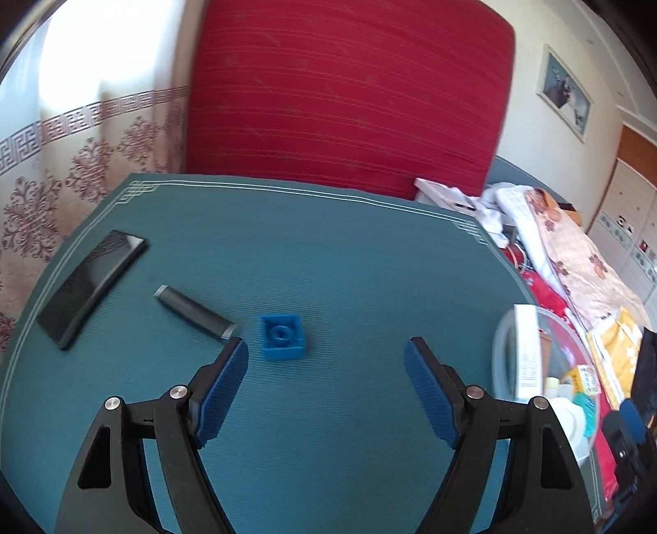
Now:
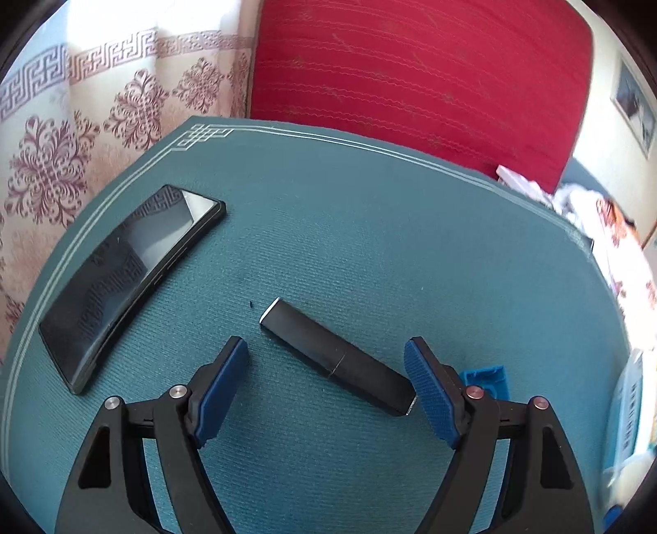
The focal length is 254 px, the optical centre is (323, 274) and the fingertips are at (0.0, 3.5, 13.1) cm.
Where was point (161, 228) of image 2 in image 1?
[110, 261]
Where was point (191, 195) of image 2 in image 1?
[133, 238]
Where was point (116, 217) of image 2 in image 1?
[81, 255]
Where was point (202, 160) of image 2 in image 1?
[139, 210]
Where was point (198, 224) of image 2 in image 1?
[129, 257]
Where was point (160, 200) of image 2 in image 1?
[111, 242]
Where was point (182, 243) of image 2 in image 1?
[118, 270]
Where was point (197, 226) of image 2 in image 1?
[129, 258]
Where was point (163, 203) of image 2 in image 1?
[113, 244]
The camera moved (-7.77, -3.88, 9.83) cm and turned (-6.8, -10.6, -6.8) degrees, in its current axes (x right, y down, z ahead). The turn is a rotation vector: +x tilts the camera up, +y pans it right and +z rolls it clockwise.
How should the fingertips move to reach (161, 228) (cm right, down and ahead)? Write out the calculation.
Same point in image 1: (110, 261)
Lens distortion: too large to triangulate
Depth by eye ≈ 14.6 cm
Right of the camera ≈ -11.1 cm
Down from the camera ≈ -3.2 cm
From the fingertips = (right, down, depth) − fingertips = (-11.1, -3.2, 14.6) − (0.0, 3.5, 13.1) = (-11.1, -6.7, 1.5) cm
Would the fingertips close on that exact spot? no
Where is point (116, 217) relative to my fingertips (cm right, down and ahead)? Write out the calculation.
Same point in image 1: (81, 255)
Lens distortion: too large to triangulate
Depth by eye ≈ 16.3 cm
Right of the camera ≈ -18.2 cm
Down from the camera ≈ -5.0 cm
From the fingertips = (right, down, depth) − fingertips = (-18.2, -5.0, 16.3) − (0.0, 3.5, 13.1) = (-18.2, -8.5, 3.2) cm
Would the fingertips close on that exact spot? no
